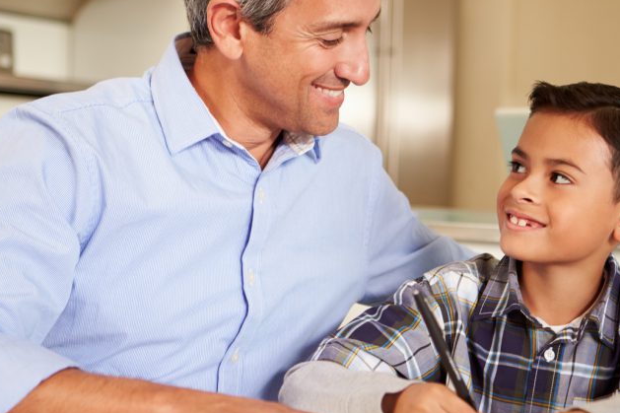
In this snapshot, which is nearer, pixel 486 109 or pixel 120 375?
pixel 120 375

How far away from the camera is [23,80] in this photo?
331 centimetres

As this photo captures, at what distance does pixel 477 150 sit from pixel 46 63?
2519 mm

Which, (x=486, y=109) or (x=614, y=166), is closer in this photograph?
(x=614, y=166)

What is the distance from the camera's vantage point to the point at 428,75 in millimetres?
5082

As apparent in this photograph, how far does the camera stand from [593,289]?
4.38 ft

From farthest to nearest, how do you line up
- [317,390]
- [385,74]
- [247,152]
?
[385,74]
[247,152]
[317,390]

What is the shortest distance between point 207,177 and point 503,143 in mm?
1084

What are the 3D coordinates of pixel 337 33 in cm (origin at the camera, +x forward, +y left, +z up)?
(126, -3, 21)

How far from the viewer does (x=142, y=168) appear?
1231mm

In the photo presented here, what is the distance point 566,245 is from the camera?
1.29 m

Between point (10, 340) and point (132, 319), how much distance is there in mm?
255

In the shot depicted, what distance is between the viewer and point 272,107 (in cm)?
131

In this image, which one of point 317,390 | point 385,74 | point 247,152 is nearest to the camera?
point 317,390

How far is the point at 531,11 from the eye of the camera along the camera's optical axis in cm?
543

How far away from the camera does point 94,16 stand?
397cm

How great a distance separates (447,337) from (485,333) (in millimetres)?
52

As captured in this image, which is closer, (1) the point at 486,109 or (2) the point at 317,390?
(2) the point at 317,390

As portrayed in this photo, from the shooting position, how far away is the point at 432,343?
1279 millimetres

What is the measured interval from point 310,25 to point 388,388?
1.51ft

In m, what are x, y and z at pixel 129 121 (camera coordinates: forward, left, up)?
(1.24, 0.21, 0.10)

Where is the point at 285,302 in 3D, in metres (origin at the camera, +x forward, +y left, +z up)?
(1.31, 0.03, -0.12)

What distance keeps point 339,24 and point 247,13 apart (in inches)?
4.6
